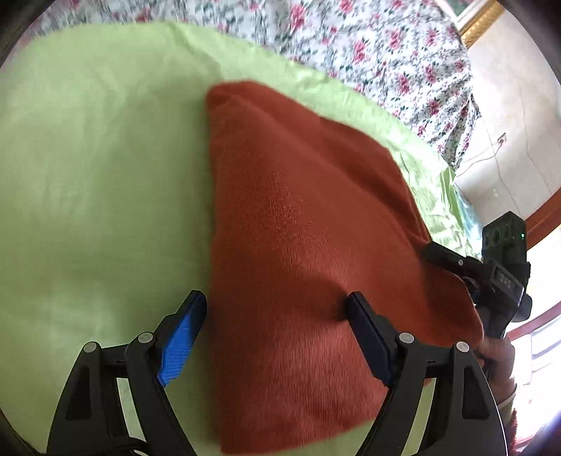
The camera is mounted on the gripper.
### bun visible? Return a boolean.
false

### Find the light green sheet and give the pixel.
(98, 168)

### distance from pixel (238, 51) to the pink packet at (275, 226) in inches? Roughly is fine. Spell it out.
not visible

